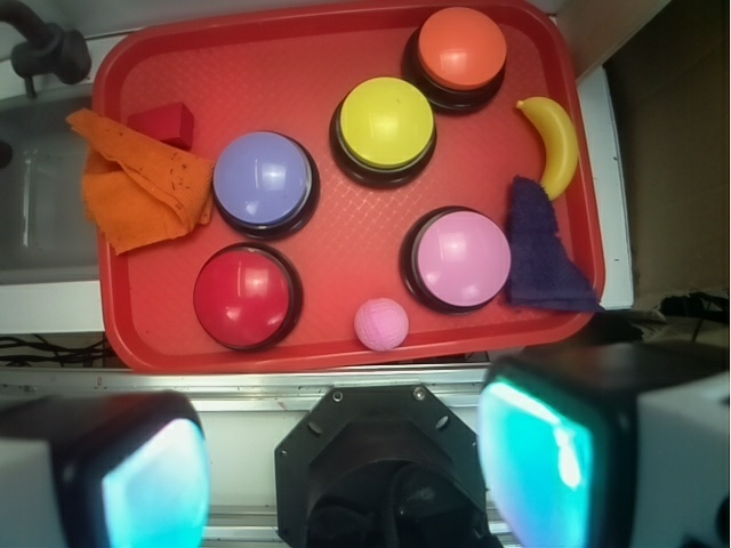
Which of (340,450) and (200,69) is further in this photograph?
(200,69)

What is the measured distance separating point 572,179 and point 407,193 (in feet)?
0.467

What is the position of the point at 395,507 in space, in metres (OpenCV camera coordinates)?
(0.026, 0.121, 0.195)

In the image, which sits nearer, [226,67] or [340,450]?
[340,450]

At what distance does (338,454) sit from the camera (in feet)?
0.765

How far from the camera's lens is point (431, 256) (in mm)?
277

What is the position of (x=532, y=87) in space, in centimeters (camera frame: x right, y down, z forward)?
(16.5, -17.1, 32.2)

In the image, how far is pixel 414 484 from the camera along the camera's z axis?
0.197 meters

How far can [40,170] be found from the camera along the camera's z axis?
31.4cm

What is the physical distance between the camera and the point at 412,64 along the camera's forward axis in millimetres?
302

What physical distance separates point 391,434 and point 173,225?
0.221 metres

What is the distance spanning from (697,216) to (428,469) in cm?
28.2

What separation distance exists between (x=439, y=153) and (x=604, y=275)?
17.1 cm

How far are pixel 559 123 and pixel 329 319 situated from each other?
0.806 ft

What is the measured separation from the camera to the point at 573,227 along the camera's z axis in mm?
312

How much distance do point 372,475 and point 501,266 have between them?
0.565 feet

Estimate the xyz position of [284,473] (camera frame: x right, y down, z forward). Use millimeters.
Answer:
(-44, 138, 263)

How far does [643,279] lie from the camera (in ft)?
1.049

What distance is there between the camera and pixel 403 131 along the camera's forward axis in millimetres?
279

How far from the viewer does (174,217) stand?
0.938ft
